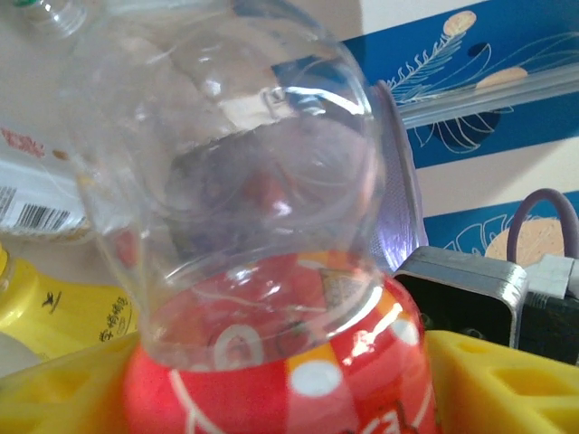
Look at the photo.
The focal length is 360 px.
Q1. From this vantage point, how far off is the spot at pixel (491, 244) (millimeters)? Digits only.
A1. 715

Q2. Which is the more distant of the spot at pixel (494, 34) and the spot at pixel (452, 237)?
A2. spot at pixel (452, 237)

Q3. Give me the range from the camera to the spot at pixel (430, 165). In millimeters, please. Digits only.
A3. 780

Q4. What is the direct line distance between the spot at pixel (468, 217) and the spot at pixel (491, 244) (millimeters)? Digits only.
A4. 70

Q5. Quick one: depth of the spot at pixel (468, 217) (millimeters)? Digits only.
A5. 738

